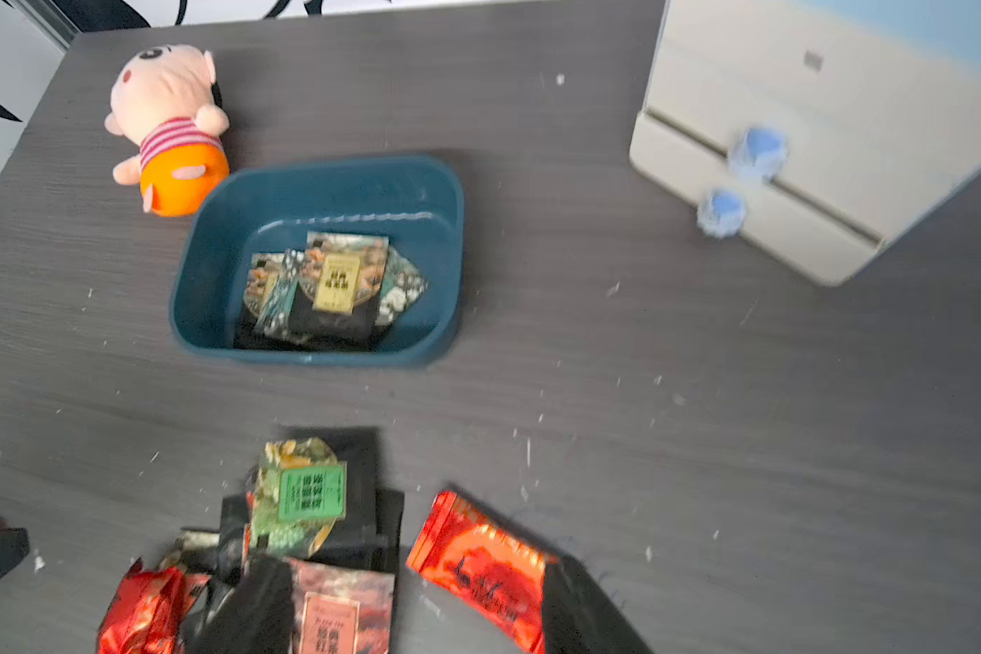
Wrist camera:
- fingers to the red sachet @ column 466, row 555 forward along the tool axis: 6.1 inches.
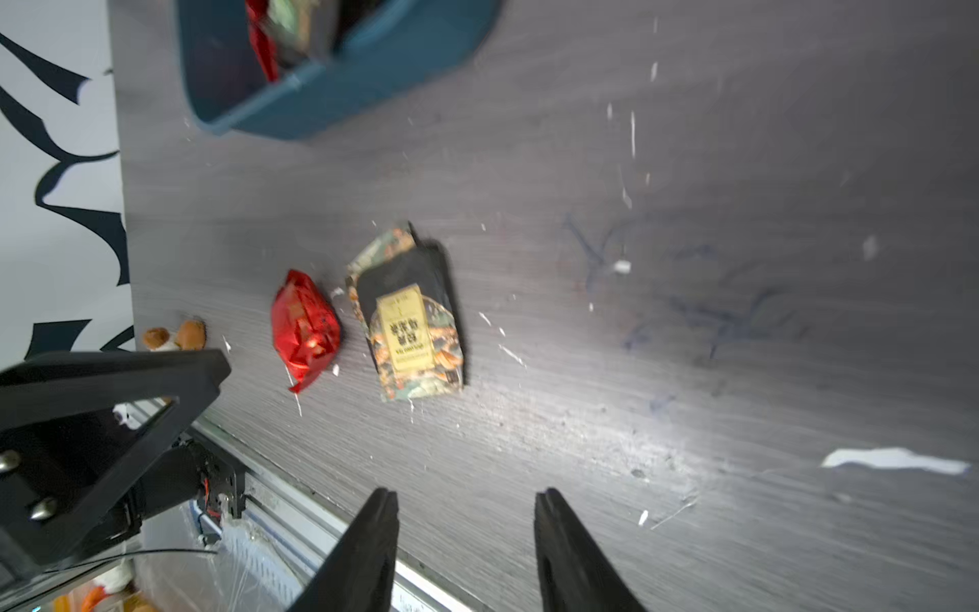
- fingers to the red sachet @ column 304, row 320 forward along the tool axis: 6.7 inches.
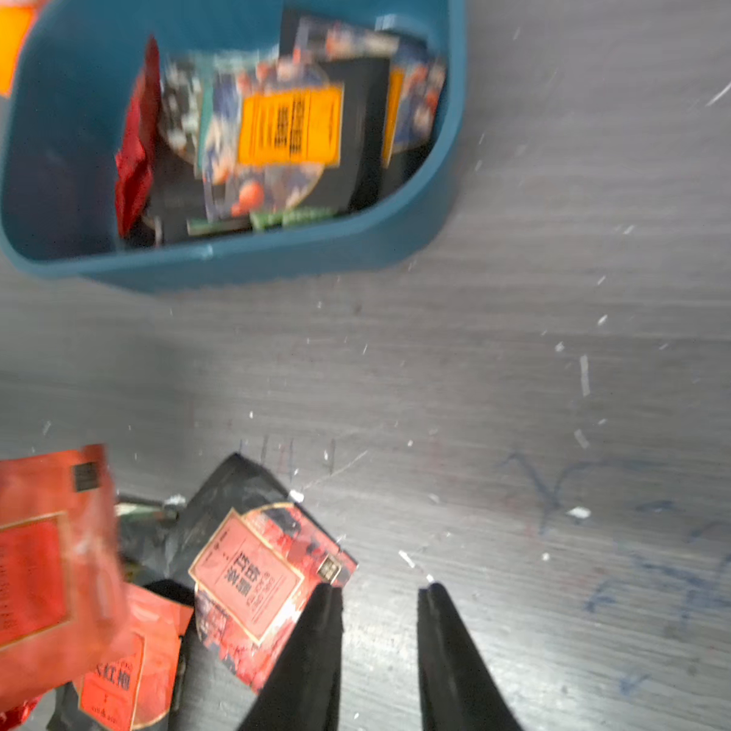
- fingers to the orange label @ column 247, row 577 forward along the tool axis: 3.1 inches.
